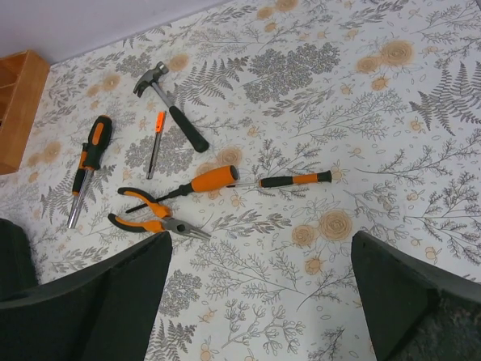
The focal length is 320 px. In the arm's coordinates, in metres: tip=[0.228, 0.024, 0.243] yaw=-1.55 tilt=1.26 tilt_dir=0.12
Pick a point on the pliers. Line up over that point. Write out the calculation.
Pliers: pixel (180, 227)
Where the gripper would land: (323, 287)
Offset right in the image ≈ -0.188 m
Offset up in the image ≈ 0.084 m
Image right, in the arm's axes = (cos(yaw), sin(yaw)) = (cos(-1.55), sin(-1.55)) = (0.021, -1.000)
Image up, in the arm's axes = (-sin(yaw), cos(yaw)) = (1.000, 0.021)
Move = offset right × image right + offset up × image up = -0.188 × (0.021, -1.000) + 0.084 × (1.000, 0.021) = (0.080, 0.190) m
New position = tip + move = (0.228, 0.024) + (0.080, 0.190) = (0.308, 0.214) m
Distance to move = √(0.080² + 0.190²) = 0.206 m
Lined up before moving (within 0.02 m)? 0.206 ≥ 0.02, so no
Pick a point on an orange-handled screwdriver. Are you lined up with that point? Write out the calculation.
Orange-handled screwdriver: pixel (221, 177)
Where the gripper would land: (323, 287)
Offset right in the image ≈ -0.123 m
Offset up in the image ≈ 0.144 m
Image right, in the arm's axes = (cos(yaw), sin(yaw)) = (cos(-1.55), sin(-1.55)) = (0.021, -1.000)
Image up, in the arm's axes = (-sin(yaw), cos(yaw)) = (1.000, 0.021)
Move = offset right × image right + offset up × image up = -0.123 × (0.021, -1.000) + 0.144 × (1.000, 0.021) = (0.141, 0.126) m
New position = tip + move = (0.228, 0.024) + (0.141, 0.126) = (0.369, 0.150) m
Distance to move = √(0.141² + 0.126²) = 0.189 m
Lined up (within 0.02 m)? 0.189 ≥ 0.02, so no
